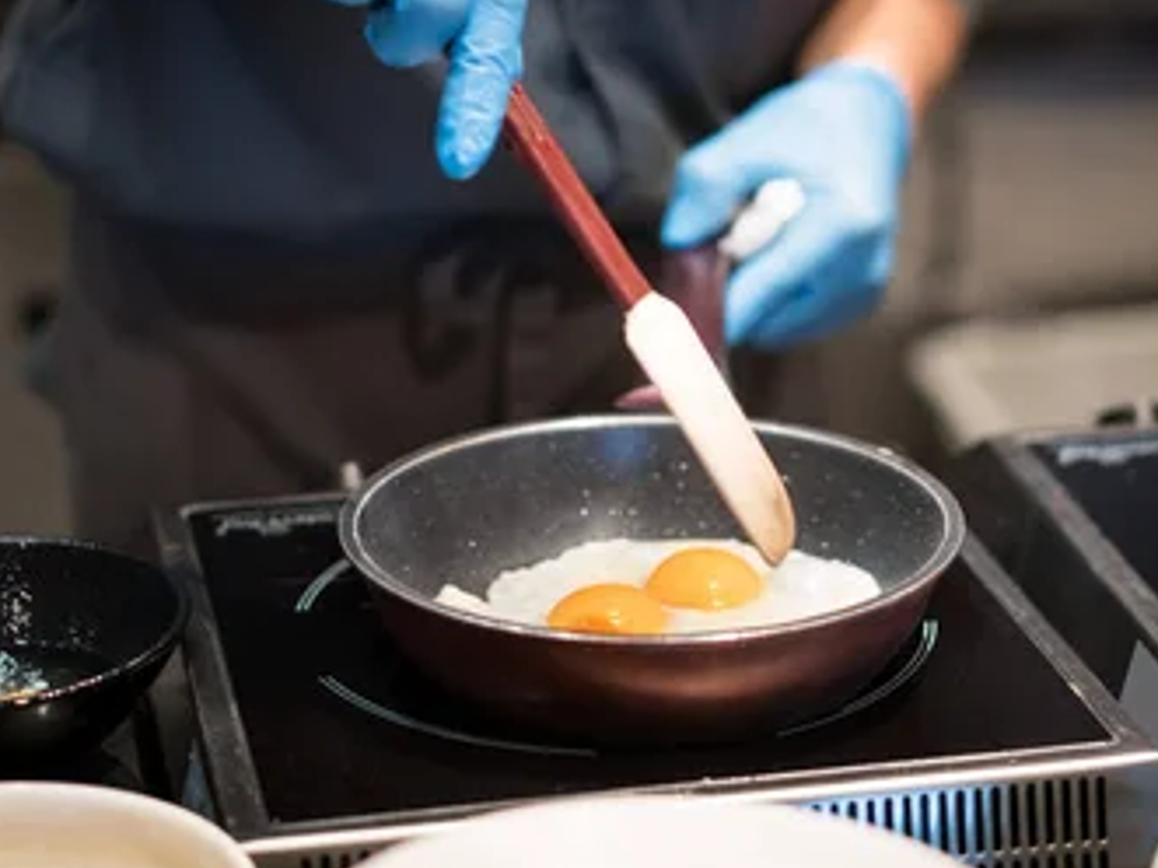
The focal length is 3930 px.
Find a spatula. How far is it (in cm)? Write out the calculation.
Pixel: (662, 344)
Endpoints: (512, 89), (788, 551)
Size in pixels = sqrt((788 - 512)^2 + (551 - 89)^2) = 538 px
Actual size ≈ 18.0 cm
Distance = focal length * actual size / size in pixels = 3930 * 18.0 / 538 = 131.5 cm
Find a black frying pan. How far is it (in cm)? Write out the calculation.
Pixel: (641, 502)
Endpoints: (348, 551), (949, 565)
Size in pixels = sqrt((949 - 348)^2 + (565 - 551)^2) = 601 px
Actual size ≈ 20.8 cm
Distance = focal length * actual size / size in pixels = 3930 * 20.8 / 601 = 136.0 cm
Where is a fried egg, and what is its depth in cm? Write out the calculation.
Pixel: (666, 589)
Endpoints: (439, 596), (879, 586)
Size in pixels = sqrt((879 - 439)^2 + (596 - 586)^2) = 440 px
Actual size ≈ 15.1 cm
Distance = focal length * actual size / size in pixels = 3930 * 15.1 / 440 = 134.9 cm
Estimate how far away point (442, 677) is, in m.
1.252
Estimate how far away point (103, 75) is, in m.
1.642
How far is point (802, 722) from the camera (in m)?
1.256
